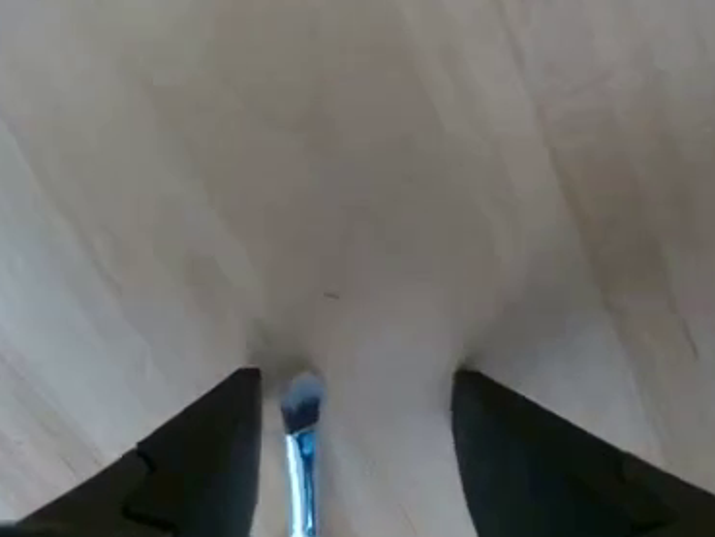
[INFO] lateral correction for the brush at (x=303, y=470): Left
